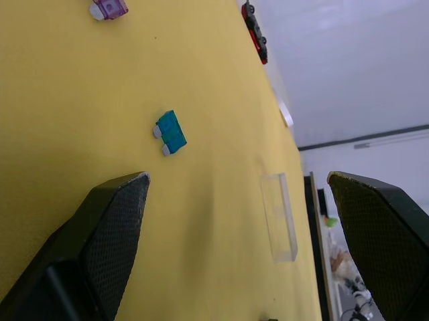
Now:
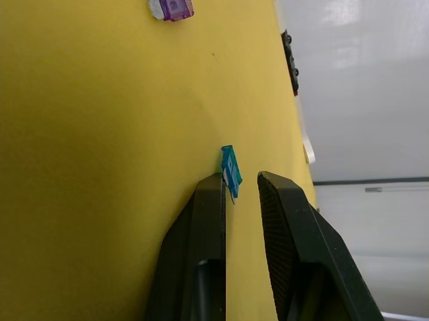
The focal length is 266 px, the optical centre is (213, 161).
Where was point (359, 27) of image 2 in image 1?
out of view
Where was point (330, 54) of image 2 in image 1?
[306, 15]
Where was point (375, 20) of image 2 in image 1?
out of view
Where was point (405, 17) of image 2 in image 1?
out of view
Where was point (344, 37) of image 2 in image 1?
out of view
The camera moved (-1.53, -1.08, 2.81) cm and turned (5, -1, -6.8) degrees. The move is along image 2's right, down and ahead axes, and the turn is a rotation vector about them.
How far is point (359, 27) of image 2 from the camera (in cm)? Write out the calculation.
In image 1: out of view, so can't triangulate
Estimated depth ≈ 79.4 cm
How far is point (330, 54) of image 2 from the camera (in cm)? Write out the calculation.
In image 1: (306, 15)
Lens distortion: small
With the camera's turn undone = (306, 15) rotated by (-5, 1, 6.8) degrees = (322, 55)
Disparity in x = 322 - 330 = -8 px, too small to triangulate
Estimated depth ≈ 88.1 cm
